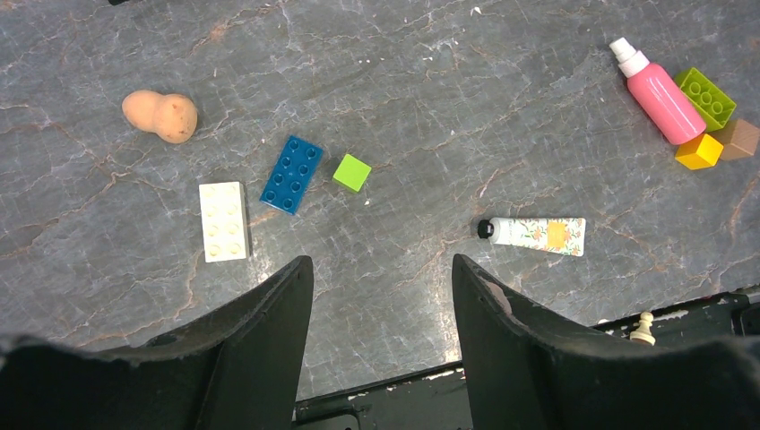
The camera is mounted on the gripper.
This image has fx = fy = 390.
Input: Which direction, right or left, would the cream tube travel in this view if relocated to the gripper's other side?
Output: Left.
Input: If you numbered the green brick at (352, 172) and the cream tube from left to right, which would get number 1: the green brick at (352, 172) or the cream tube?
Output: The green brick.
